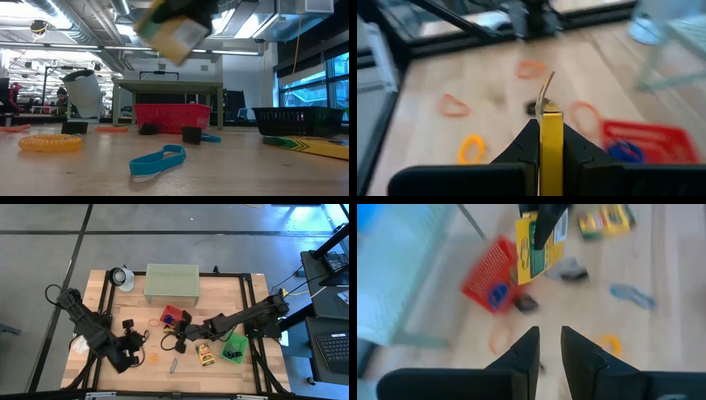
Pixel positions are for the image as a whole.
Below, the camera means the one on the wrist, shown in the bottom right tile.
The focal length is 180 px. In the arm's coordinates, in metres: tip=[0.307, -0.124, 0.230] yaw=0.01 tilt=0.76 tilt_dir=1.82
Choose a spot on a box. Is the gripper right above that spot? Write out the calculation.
Box: at (537, 259)
Where the gripper would land: (568, 361)
Gap right in the image ≈ -0.019 m
Gap up in the image ≈ 0.102 m
Image right, in the arm's axes = (cos(yaw), sin(yaw)) = (cos(0.01), sin(0.01)) = (1.000, 0.010)
Image up, in the arm's axes = (-sin(yaw), cos(yaw)) = (-0.010, 1.000)
Move = gap right × image right + gap up × image up = -0.019 × (1.000, 0.010) + 0.102 × (-0.010, 1.000) = (-0.020, 0.102) m
New position = tip + move = (0.307, -0.124) + (-0.020, 0.102) = (0.287, -0.022) m
Distance to move = √((-0.020)² + 0.102²) = 0.104 m
Lined up (within 0.02 m)? 0.104 ≥ 0.02, so no
